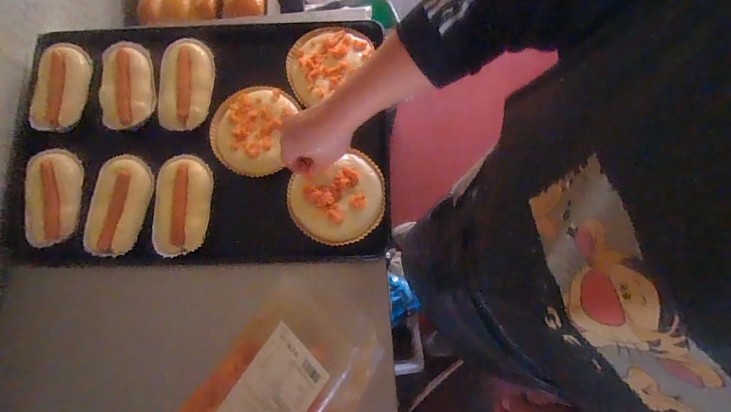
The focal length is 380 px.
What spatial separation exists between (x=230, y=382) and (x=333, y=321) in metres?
0.163

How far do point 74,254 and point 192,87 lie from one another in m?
0.331

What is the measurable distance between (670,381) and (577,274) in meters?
0.075

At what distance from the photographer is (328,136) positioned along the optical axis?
1.592ft

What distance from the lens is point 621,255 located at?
0.727 feet

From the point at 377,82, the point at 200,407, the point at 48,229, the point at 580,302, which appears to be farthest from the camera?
the point at 48,229

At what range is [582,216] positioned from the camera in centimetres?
24.5

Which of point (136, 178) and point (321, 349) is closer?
point (321, 349)

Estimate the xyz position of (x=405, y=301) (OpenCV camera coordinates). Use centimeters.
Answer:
(13.2, 31.5, 123.9)

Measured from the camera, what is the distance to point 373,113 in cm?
46.8

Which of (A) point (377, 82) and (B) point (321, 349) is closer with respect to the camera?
(A) point (377, 82)

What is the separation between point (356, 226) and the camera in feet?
1.887

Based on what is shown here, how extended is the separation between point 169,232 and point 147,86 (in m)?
0.253

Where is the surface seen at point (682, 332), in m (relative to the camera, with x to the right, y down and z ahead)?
(0.164, 0.066, 0.196)

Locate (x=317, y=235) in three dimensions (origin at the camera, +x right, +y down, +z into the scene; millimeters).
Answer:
(-73, 45, 577)

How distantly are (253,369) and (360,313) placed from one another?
0.533 feet

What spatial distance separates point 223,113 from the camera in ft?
2.029

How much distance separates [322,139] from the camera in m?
0.488

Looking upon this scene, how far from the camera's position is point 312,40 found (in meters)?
0.638

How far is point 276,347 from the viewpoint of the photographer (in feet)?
1.590

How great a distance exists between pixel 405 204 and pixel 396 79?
1038mm

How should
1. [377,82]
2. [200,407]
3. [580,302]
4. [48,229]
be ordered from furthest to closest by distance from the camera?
[48,229] > [200,407] > [377,82] > [580,302]

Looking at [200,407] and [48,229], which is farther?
[48,229]
